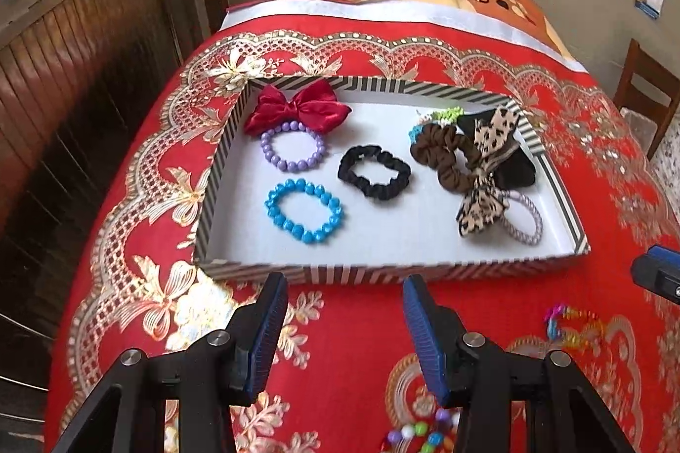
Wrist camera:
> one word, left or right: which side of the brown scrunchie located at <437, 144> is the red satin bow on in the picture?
left
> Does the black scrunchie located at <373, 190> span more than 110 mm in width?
no
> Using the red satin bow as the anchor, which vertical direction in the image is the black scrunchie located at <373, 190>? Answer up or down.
down
